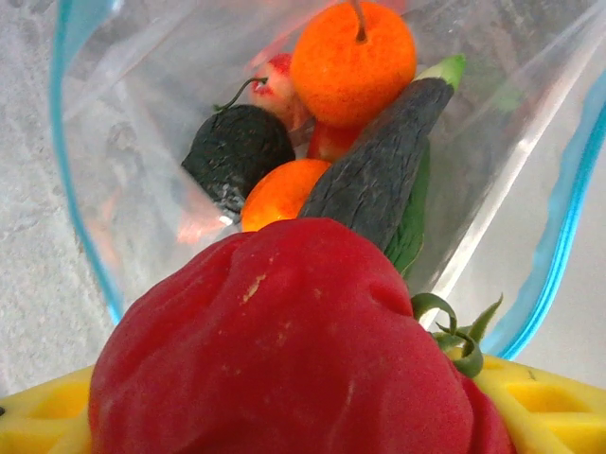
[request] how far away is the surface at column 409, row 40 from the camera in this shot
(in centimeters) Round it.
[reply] 18
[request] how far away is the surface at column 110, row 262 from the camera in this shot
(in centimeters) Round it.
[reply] 25
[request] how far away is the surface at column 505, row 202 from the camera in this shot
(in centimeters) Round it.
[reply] 22
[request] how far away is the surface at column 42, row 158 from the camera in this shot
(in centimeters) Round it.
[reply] 27
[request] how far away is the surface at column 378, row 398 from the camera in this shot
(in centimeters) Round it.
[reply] 5
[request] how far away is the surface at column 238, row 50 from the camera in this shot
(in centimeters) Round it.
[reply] 27
